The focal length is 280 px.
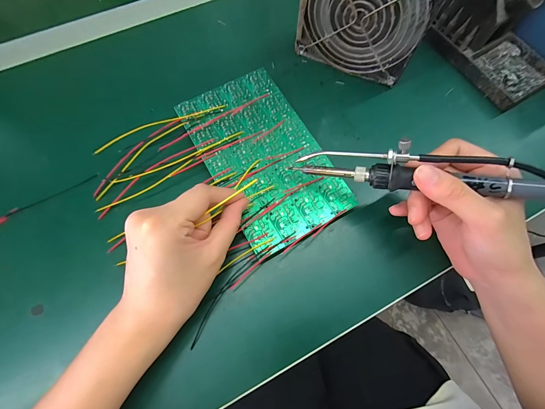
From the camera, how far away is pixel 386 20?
0.811 ft

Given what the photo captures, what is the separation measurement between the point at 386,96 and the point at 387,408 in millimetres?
345

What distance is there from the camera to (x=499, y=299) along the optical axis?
0.219 meters

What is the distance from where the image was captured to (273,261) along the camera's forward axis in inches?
9.59

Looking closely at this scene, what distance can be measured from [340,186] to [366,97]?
11.9 centimetres

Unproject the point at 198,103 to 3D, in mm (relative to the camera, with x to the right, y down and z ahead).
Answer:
(-74, -100, 277)

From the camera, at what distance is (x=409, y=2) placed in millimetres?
228

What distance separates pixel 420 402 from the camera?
0.316m

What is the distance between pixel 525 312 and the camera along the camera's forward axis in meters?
0.208

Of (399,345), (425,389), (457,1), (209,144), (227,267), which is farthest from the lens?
(399,345)

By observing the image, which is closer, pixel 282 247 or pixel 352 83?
pixel 282 247

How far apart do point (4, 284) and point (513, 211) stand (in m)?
0.396

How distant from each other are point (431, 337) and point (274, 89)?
98.9 centimetres

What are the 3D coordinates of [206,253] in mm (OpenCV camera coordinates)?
(-46, 34, 194)

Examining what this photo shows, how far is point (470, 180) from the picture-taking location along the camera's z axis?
0.624 feet

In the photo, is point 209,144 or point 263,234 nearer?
point 263,234

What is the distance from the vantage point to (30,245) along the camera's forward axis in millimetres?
244

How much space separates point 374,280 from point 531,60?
0.312 metres

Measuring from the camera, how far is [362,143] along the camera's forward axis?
0.920 feet

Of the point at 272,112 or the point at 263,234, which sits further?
the point at 272,112

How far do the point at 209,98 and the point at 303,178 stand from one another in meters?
0.126

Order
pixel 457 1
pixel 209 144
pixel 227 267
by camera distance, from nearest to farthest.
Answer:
1. pixel 227 267
2. pixel 209 144
3. pixel 457 1

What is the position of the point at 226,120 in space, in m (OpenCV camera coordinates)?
(-0.045, -0.082, 0.272)
